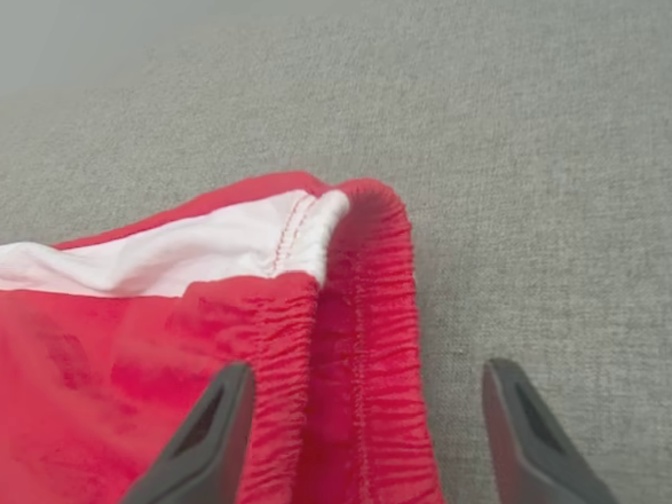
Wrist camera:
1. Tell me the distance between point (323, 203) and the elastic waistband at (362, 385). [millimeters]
45 mm
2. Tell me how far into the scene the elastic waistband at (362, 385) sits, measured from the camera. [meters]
0.126 m
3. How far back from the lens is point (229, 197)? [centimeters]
17.5 cm
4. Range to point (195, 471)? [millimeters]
77 mm
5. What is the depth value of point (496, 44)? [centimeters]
21.2 cm
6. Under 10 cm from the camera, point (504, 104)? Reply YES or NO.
NO
